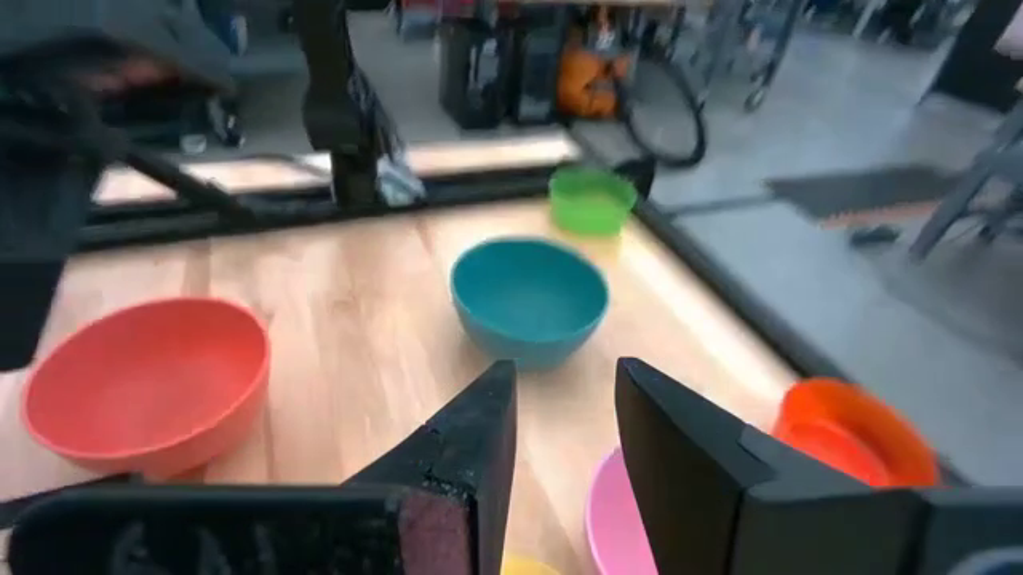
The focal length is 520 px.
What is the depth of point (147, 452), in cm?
31.2
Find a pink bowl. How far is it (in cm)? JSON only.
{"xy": [619, 548], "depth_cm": 35.5}
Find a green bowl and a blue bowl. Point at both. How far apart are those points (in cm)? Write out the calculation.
Green bowl: pixel (595, 194), depth ≈ 72.4 cm
Blue bowl: pixel (528, 286), depth ≈ 53.8 cm
Offset across the image ≈ 16.4 cm
Depth offset = 72.4 - 53.8 = 18.6 cm
Distance = √(offset across the image² + depth offset²) = √(16.4² + 18.6²) = 24.8 cm
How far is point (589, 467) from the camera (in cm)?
41.7
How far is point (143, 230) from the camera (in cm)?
56.3
